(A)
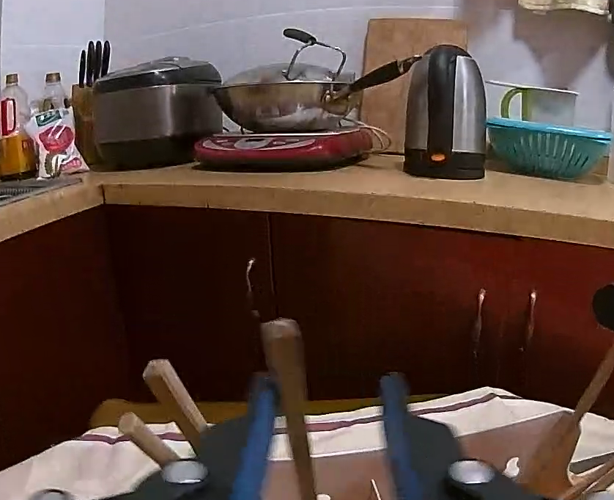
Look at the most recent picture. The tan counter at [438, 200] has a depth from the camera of 57.8 centimeters.
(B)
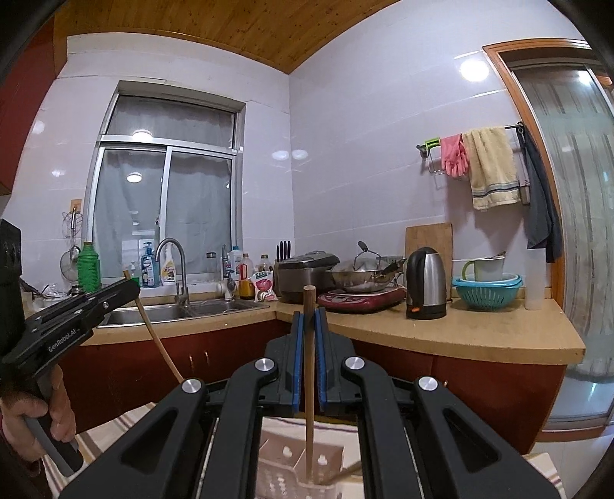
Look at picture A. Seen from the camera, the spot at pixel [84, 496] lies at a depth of 34.2 centimeters.
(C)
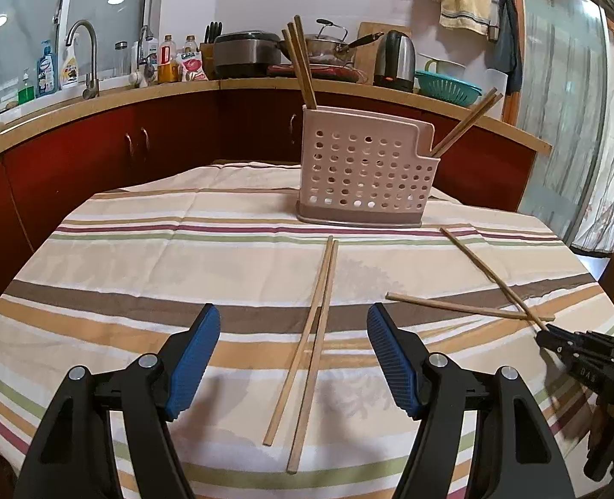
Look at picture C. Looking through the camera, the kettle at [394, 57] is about 65.9 centimeters away.
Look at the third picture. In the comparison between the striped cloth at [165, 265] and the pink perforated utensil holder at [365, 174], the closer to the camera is the striped cloth.
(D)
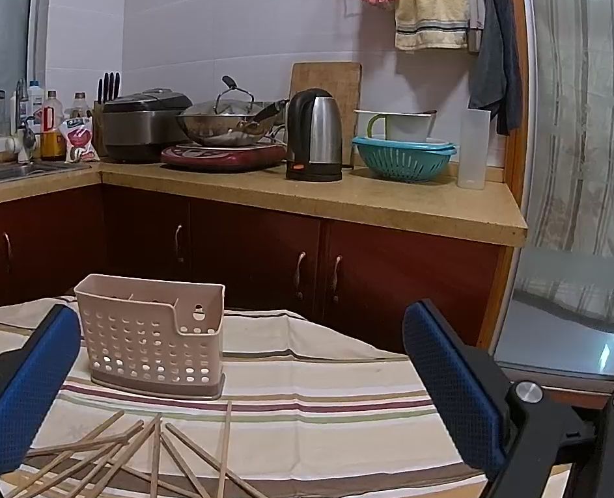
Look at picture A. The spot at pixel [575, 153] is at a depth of 74.2 centimeters.
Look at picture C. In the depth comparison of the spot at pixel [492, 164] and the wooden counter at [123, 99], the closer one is the wooden counter at [123, 99].
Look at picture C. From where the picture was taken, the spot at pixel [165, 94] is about 61.5 centimeters away.
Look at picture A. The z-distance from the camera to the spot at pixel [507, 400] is 47.4 centimeters.
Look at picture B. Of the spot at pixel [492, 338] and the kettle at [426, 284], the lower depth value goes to the spot at pixel [492, 338].
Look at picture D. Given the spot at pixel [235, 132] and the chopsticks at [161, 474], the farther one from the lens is the spot at pixel [235, 132].
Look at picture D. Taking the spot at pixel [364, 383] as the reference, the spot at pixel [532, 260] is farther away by 87.0 centimeters.
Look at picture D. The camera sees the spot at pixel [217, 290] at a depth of 49.7 centimeters.
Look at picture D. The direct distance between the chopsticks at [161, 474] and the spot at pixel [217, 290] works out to 24.0 centimeters.
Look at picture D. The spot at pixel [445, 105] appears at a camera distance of 116.9 centimeters.
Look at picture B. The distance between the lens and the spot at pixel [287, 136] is 190.8 centimeters.
